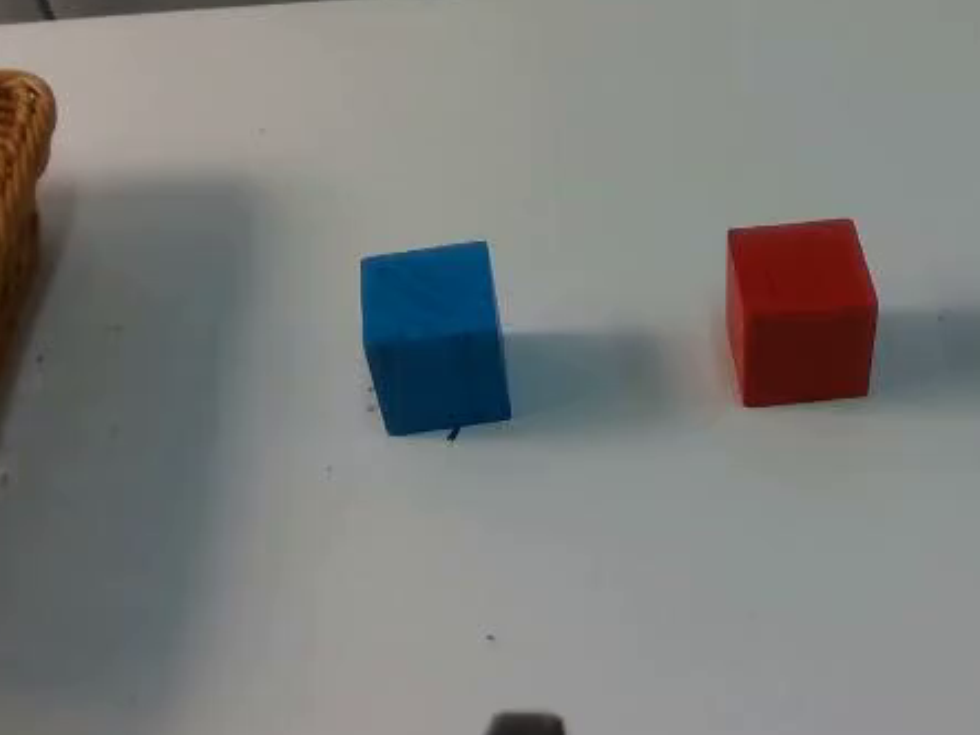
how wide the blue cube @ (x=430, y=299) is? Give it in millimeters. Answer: 48
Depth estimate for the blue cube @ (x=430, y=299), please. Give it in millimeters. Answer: 488
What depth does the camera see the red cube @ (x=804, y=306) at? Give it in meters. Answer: 0.475
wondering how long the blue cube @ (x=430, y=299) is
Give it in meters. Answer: 0.067
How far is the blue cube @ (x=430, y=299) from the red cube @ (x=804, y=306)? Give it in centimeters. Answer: 13.4
